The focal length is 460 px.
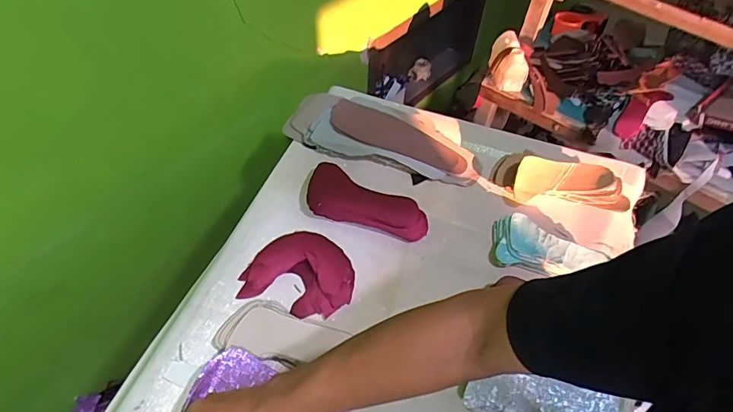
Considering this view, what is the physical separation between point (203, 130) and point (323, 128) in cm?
35.5

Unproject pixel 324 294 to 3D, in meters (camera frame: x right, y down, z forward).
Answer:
(-0.060, 0.127, 0.655)

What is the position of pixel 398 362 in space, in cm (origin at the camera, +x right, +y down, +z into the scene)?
(2.7, 13.3, 38.9)

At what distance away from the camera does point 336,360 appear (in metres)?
0.42

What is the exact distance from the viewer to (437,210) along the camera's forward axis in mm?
760

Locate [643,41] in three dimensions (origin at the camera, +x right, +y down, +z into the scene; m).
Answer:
(0.703, -0.417, 1.163)

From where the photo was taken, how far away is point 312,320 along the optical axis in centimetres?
63.8

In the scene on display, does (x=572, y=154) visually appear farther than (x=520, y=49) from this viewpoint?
No

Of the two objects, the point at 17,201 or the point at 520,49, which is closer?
the point at 17,201

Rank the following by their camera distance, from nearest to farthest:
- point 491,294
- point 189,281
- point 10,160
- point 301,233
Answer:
1. point 491,294
2. point 301,233
3. point 10,160
4. point 189,281

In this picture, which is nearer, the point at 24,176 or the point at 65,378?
the point at 24,176

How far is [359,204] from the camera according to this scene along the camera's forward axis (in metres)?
0.72

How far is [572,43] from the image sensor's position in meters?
1.12

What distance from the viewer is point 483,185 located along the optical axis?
0.80m

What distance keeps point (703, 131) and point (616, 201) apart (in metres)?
0.38

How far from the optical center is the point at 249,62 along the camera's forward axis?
947 mm

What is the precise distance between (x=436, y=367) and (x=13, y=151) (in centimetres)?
82.3

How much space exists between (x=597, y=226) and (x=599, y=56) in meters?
0.50

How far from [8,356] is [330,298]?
708 millimetres

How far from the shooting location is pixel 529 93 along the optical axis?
1.10 m

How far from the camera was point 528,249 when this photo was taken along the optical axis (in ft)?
2.26

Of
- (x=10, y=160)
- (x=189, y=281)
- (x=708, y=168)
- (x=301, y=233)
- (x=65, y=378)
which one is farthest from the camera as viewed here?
(x=189, y=281)

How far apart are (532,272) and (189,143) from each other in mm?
762
